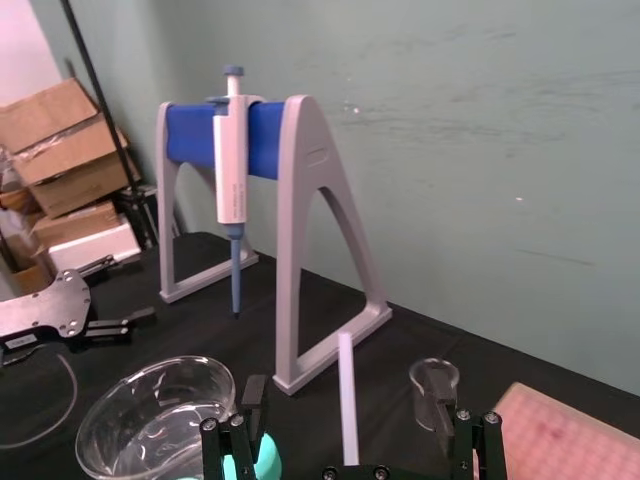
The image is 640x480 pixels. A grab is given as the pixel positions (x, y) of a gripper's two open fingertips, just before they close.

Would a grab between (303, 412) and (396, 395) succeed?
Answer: Yes

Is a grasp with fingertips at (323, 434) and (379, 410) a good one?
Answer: Yes

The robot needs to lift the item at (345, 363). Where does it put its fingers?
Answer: [[325, 424], [377, 420]]

